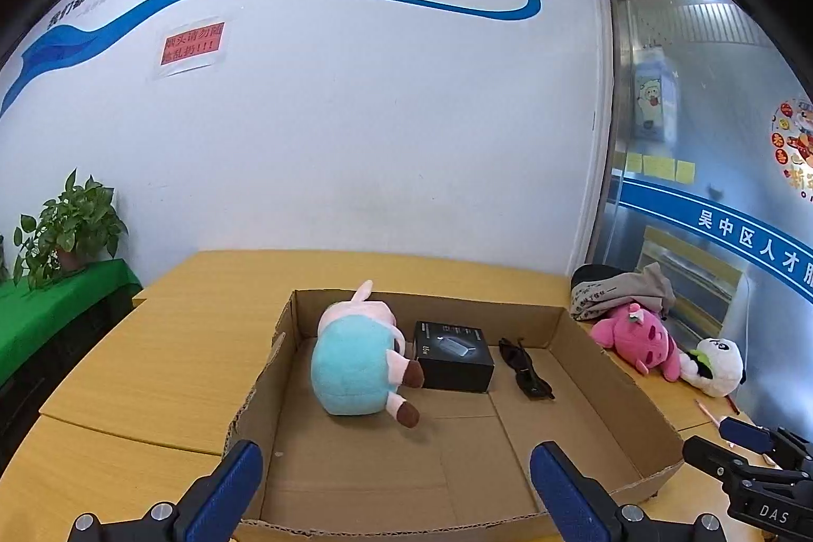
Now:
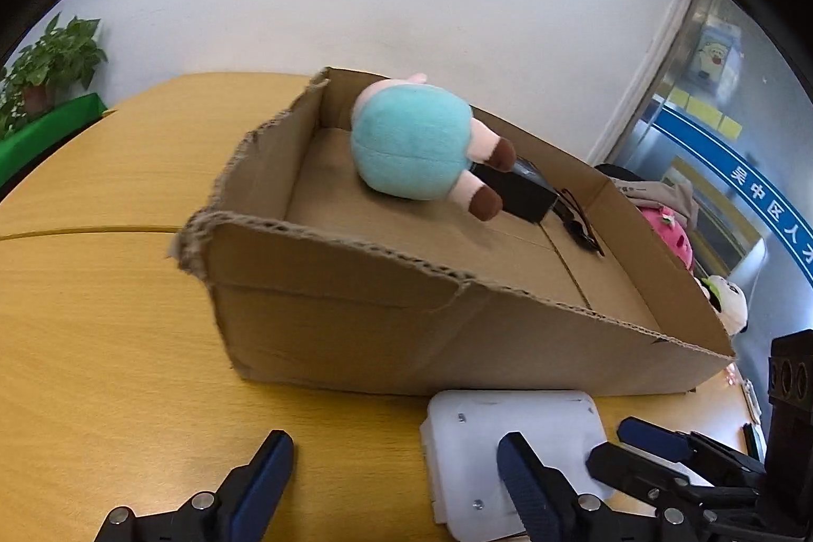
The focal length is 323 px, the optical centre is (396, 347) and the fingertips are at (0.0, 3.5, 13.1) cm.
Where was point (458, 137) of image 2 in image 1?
[376, 373]
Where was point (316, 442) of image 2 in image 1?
out of view
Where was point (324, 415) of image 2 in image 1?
out of view
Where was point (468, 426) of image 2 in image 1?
out of view
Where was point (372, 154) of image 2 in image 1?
[322, 394]
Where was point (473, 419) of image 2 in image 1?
out of view
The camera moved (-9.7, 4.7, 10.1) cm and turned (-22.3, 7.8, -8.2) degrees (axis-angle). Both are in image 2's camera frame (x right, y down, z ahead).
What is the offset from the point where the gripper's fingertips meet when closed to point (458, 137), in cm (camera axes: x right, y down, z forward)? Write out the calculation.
Same point in image 1: (376, 373)
Lens distortion: too large to triangulate
Depth by eye ≈ 18.6 cm
Right of the camera ≈ 4.3 cm
Down from the camera ≈ -14.5 cm
Offset = (right, down, depth) − fingertips = (4.3, -14.5, 18.6) − (0.0, 3.5, 13.1) = (4.3, -18.0, 5.5) cm
Would closing now pinch that exact spot? no
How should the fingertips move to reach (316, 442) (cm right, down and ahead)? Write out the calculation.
Same point in image 1: out of view, so can't triangulate
Depth by eye ≈ 12.4 cm
Right of the camera ≈ -3.3 cm
Down from the camera ≈ 3.8 cm
Offset = (right, down, depth) − fingertips = (-3.3, 3.8, 12.4) − (0.0, 3.5, 13.1) = (-3.3, 0.3, -0.7) cm
Would closing now pinch that exact spot? maybe
